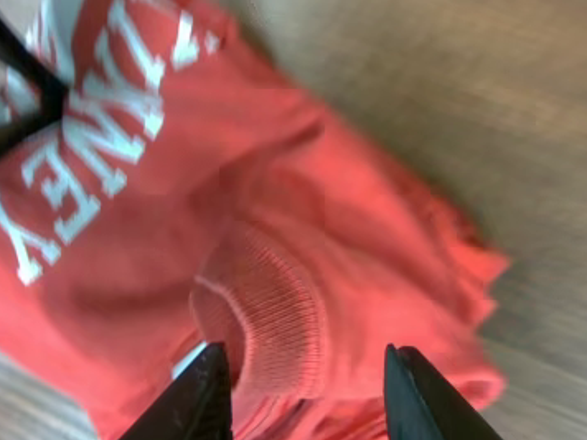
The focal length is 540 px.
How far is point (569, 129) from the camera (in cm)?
20.4
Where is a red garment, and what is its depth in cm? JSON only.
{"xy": [198, 218], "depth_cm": 20.8}
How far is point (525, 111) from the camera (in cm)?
20.7
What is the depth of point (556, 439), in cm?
20.2
